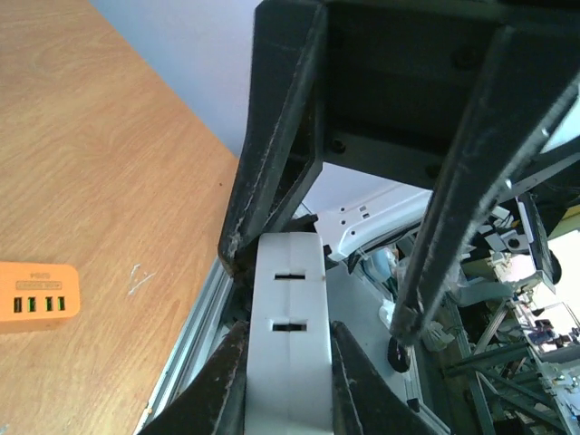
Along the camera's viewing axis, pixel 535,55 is 80 mm out.
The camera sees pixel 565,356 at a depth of 2539 mm.
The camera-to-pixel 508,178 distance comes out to 81 mm.
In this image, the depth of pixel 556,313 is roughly 2853 mm.
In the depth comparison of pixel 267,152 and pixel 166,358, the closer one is pixel 267,152.
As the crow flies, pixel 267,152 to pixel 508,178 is 61 mm.
